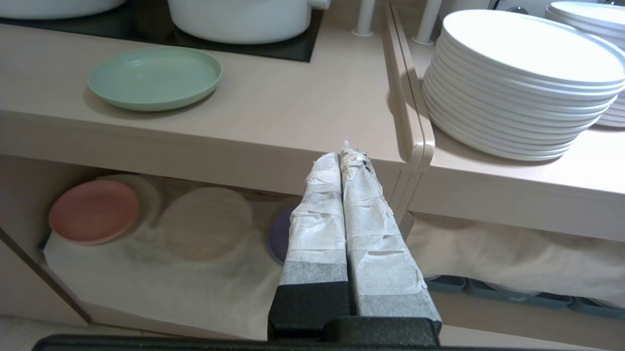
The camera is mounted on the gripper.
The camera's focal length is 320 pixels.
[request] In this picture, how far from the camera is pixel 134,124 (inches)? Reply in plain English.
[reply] From the lens, pixel 134,124 is about 16.5 inches away.
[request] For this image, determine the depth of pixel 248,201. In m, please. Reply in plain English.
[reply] In this image, the depth of pixel 248,201 is roughly 0.869 metres.
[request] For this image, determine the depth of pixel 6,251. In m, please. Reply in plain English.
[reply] In camera coordinates, pixel 6,251 has a depth of 0.692 metres.
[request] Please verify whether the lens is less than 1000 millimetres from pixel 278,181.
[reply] Yes
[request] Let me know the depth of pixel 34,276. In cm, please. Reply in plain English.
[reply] Pixel 34,276 has a depth from the camera of 76.9 centimetres.
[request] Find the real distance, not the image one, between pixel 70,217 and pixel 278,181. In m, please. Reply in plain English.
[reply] The distance of pixel 70,217 from pixel 278,181 is about 0.649 metres.
